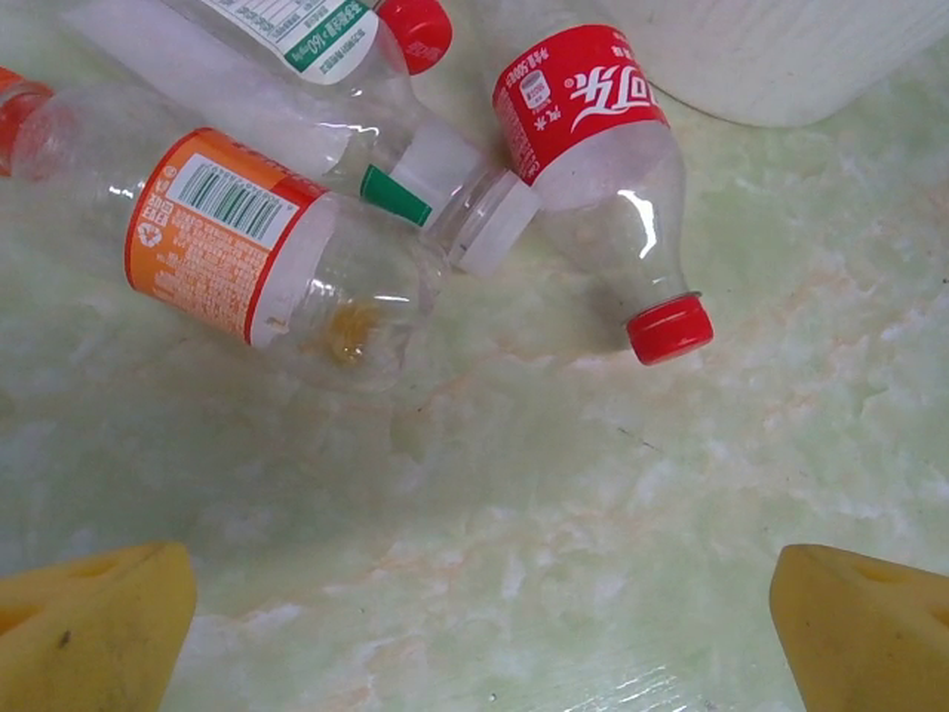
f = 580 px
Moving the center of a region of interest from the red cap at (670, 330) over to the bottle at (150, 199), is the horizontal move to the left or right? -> left
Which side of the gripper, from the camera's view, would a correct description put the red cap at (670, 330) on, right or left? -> right
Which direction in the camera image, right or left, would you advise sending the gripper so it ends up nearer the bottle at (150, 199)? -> left
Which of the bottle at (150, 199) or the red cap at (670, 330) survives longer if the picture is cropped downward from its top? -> the red cap
